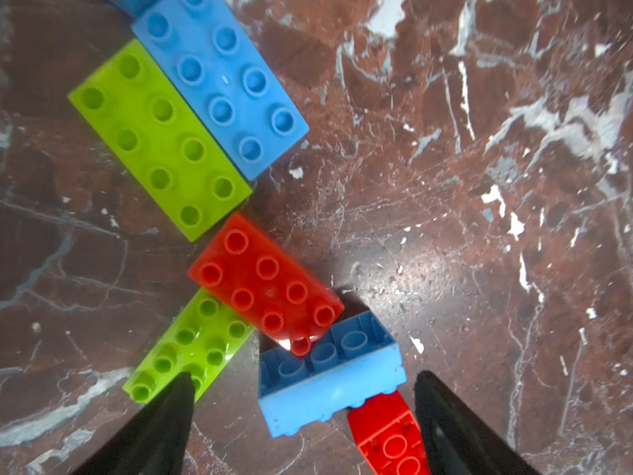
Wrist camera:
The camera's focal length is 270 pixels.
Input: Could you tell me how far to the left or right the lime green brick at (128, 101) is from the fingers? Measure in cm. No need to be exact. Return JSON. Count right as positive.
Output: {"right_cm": -6}
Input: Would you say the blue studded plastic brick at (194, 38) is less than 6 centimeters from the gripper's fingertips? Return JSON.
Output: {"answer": false}
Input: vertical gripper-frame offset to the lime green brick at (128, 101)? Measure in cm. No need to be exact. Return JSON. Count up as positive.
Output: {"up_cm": 9}
